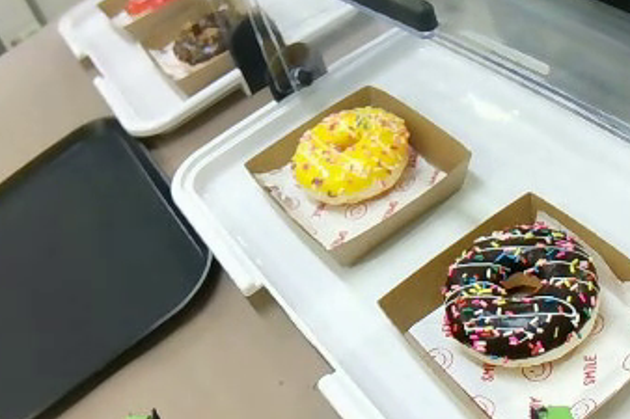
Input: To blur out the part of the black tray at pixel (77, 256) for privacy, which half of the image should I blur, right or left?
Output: left
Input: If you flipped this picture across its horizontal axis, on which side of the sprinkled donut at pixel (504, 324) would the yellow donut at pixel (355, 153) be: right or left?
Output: left
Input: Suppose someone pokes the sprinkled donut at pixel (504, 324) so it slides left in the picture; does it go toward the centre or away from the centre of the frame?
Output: toward the centre
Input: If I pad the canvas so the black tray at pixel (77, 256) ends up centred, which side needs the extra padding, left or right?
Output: left
